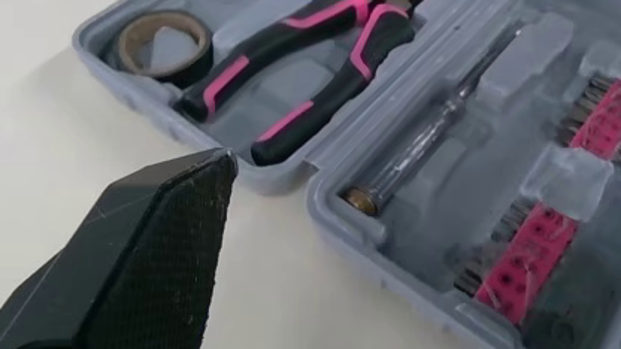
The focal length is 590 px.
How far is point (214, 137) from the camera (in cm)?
23.1
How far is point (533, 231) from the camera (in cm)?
20.6
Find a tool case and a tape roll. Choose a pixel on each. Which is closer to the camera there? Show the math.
Tool case: pixel (585, 23), depth: about 28.8 cm
Tape roll: pixel (138, 33), depth: about 26.0 cm
Comparison: 26.0 < 28.8
Closer to the camera: tape roll
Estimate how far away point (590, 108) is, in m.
0.249
